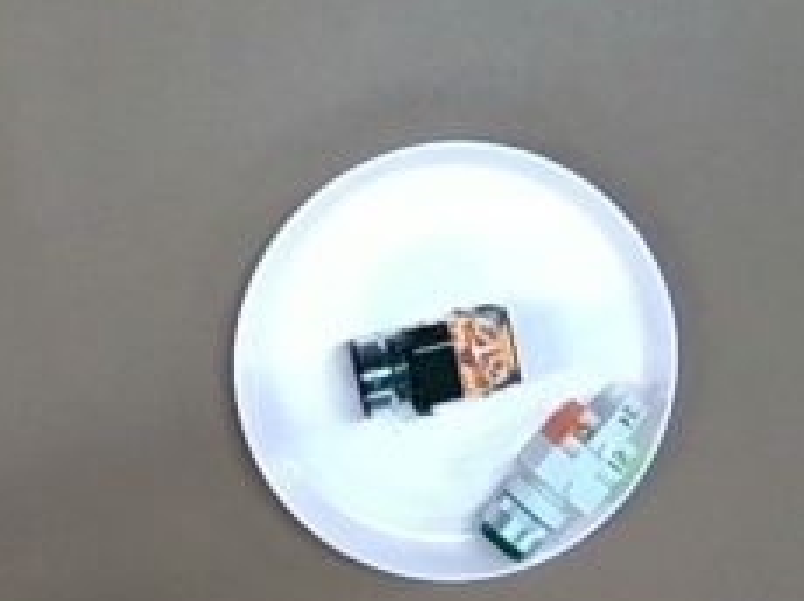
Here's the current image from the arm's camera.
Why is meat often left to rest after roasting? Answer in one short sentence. Resting helps the meat keep more of its juices when it is cut.
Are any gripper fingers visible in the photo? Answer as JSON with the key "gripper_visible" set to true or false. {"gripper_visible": false}
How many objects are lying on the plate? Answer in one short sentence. There are two objects on the plate.
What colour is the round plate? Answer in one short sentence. The plate is white.
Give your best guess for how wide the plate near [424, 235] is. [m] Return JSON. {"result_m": 0.186}
